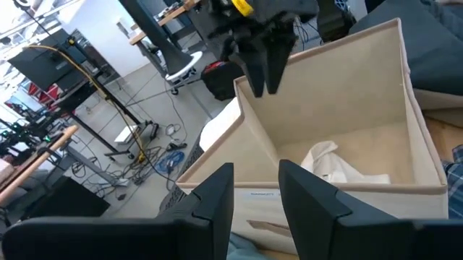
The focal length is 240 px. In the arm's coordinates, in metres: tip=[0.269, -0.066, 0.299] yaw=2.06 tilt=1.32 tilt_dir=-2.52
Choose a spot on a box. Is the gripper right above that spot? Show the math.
Box: at (347, 123)
Where the gripper would land: below the image
Offset right in the image ≈ 0.114 m
Offset up in the image ≈ 0.323 m
Image right, in the arm's axes = (cos(yaw), sin(yaw)) = (cos(2.06), sin(2.06)) = (-0.470, 0.883)
Image up, in the arm's axes = (-sin(yaw), cos(yaw)) = (-0.883, -0.470)
Move = offset right × image right + offset up × image up = 0.114 × (-0.470, 0.883) + 0.323 × (-0.883, -0.470) = (-0.339, -0.051) m
Target = tip + move = (0.269, -0.066) + (-0.339, -0.051) = (-0.070, -0.117) m
Length of the move = √((-0.339)² + (-0.051)²) = 0.343 m
Lined up (within 0.02 m)? 0.343 ≥ 0.02, so no
